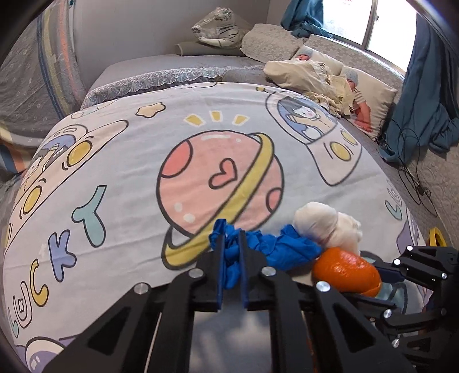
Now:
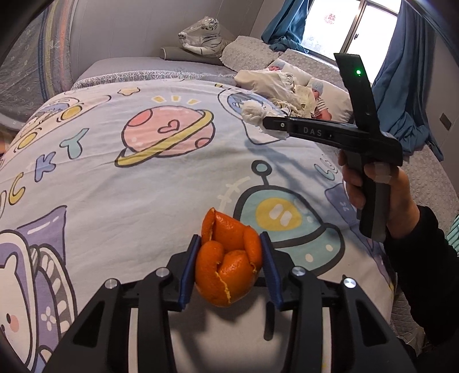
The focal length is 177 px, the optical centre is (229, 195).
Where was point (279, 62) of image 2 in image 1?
[306, 49]
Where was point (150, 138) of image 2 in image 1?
[202, 203]
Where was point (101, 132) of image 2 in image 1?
[125, 193]
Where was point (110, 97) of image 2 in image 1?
[126, 122]
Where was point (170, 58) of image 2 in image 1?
[187, 54]
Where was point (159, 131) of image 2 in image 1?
[212, 185]
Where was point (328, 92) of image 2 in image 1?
[363, 82]
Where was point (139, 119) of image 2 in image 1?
[176, 162]
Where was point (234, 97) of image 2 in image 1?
[284, 106]
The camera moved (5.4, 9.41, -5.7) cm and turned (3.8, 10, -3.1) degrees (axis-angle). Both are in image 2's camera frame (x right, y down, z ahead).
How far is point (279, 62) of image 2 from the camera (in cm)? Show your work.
Same point in image 1: (306, 49)
Lens distortion: too large to triangulate
Estimated depth ≈ 108.6 cm
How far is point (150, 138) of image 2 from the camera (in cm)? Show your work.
Same point in image 1: (202, 203)
Lens distortion: too large to triangulate
Estimated depth ≈ 21.8 cm
